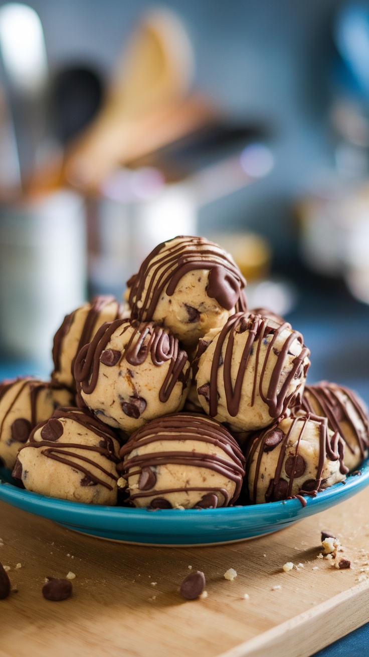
check: width of the cookie dough ball at pixel x=183, y=464 < 2.4 cm?
no
